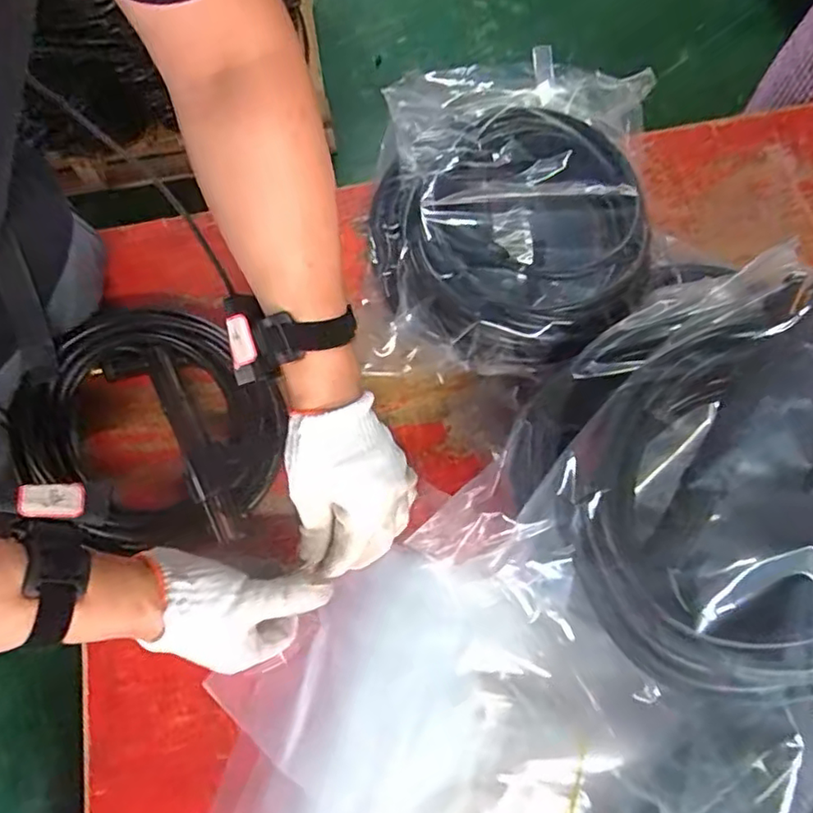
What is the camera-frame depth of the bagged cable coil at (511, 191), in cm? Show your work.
Opposite edges: (536, 46), (536, 375)
Real size across the view: about 31.0 cm
Size in pixels = 375 - 46 = 329 px
Focal length: about 610 px
Distance from the camera = focal length * real size / size in pixels = 610 * 31.0 / 329 = 57.5 cm
